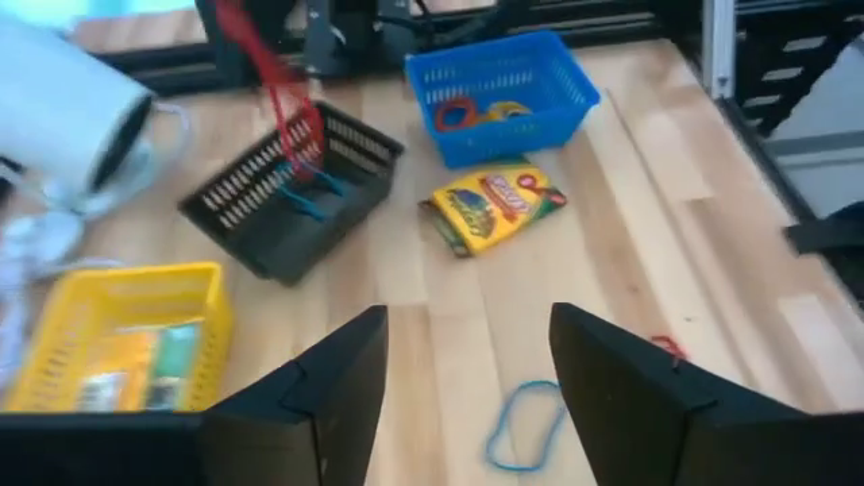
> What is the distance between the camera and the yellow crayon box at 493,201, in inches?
Approximately 15.0 inches.
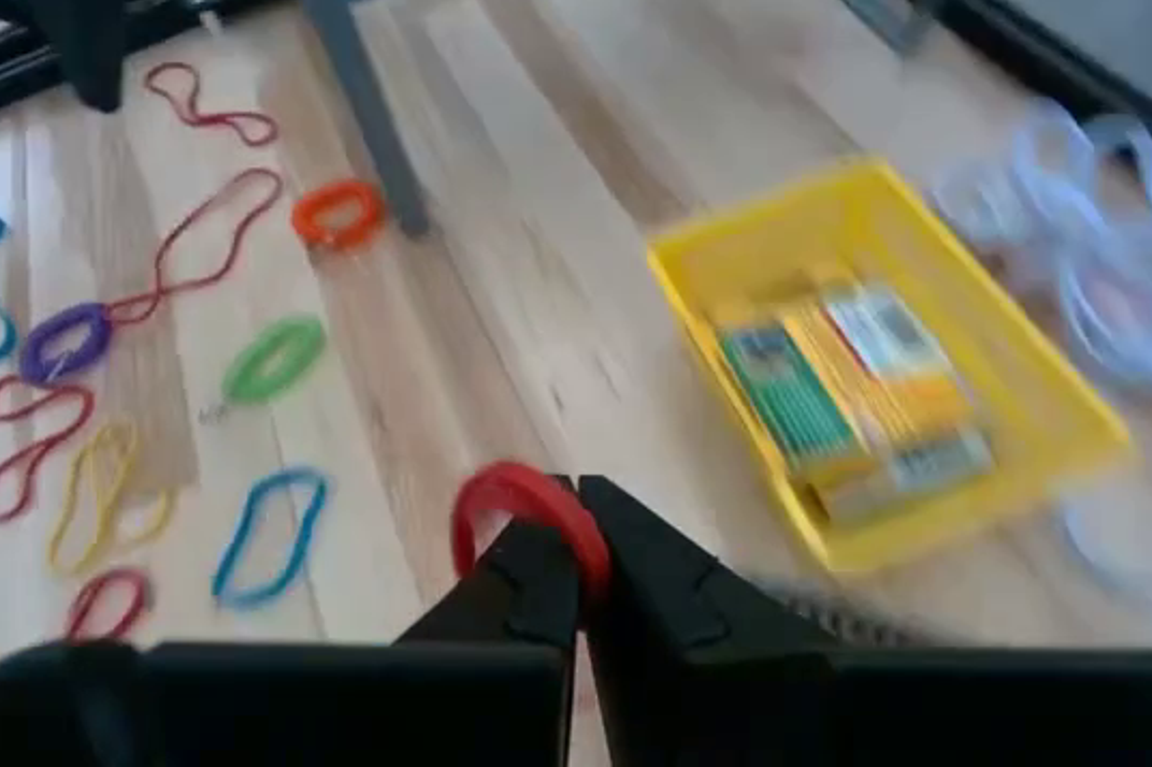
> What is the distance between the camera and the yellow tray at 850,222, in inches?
Approximately 12.7 inches.
